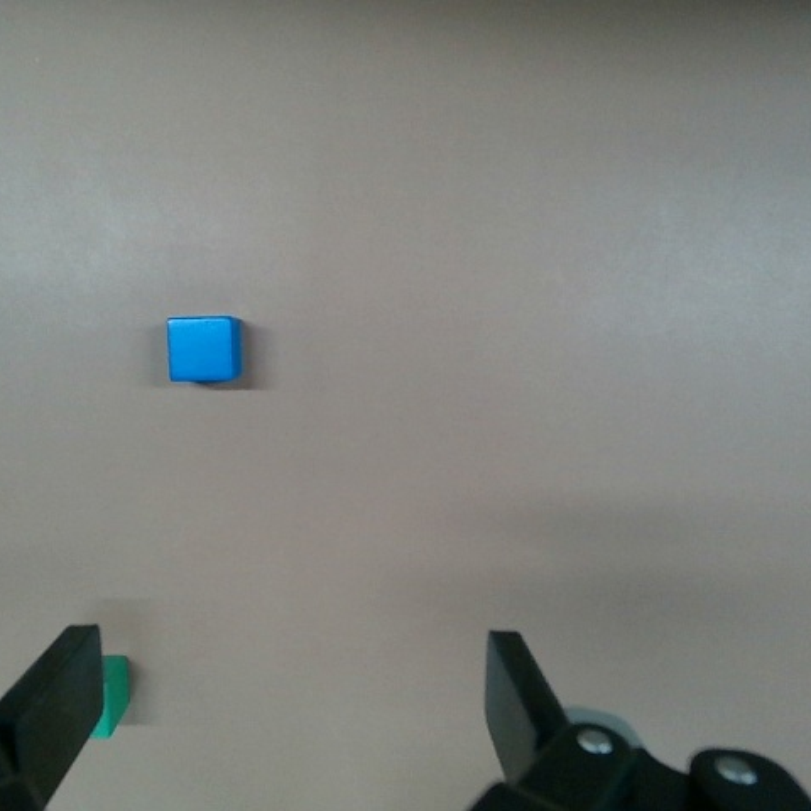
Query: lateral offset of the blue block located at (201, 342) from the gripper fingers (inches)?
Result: left 3.8 inches
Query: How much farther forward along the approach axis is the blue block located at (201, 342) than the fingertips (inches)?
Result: roughly 14.1 inches
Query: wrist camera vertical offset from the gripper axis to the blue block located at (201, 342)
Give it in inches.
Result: up 2.8 inches
